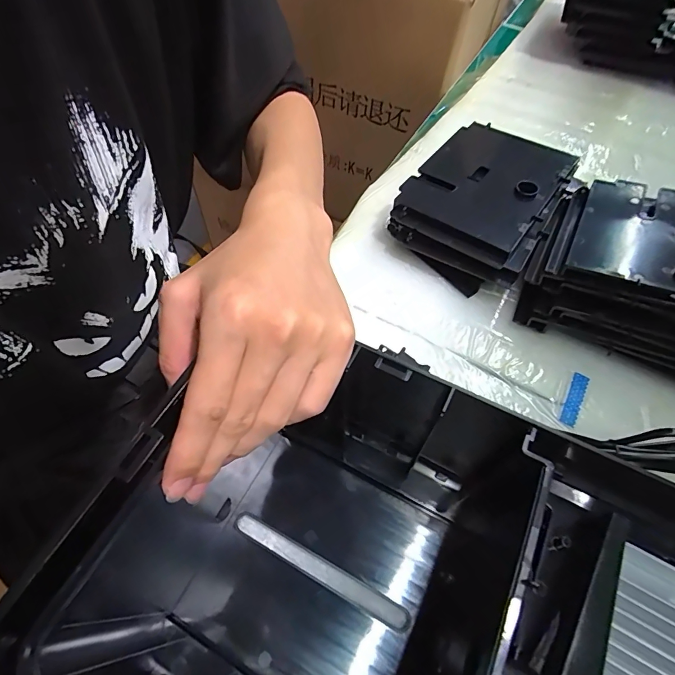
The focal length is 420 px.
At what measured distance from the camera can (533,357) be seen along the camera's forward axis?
35.9 centimetres

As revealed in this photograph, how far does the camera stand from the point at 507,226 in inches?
15.13

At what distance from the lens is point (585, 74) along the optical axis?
2.074 ft

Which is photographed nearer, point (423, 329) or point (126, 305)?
point (126, 305)

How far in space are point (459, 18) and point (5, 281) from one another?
584 mm

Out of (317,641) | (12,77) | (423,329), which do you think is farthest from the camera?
(423,329)

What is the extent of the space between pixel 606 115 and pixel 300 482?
2.026 feet

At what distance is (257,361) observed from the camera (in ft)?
0.572

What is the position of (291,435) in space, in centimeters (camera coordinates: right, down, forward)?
(-3.4, 7.3, 31.0)

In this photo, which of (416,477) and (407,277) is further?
(407,277)

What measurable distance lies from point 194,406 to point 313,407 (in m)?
0.052

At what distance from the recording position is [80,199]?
0.218 metres

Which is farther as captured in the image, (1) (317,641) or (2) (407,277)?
(2) (407,277)

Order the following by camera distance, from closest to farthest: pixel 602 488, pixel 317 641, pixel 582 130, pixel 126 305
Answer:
pixel 602 488 < pixel 317 641 < pixel 126 305 < pixel 582 130

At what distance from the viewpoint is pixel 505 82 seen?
598 mm

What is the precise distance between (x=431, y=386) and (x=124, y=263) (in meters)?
0.215

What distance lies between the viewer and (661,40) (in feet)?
1.946

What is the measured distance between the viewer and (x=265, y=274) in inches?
7.16

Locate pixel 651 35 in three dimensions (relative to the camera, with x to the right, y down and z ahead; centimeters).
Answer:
(44.3, -42.6, 59.1)

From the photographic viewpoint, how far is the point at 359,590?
27.1 centimetres

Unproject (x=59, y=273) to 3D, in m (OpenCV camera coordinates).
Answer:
(-0.154, -0.035, 0.232)

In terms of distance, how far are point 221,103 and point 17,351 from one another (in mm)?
218

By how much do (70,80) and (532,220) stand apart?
13.86 inches
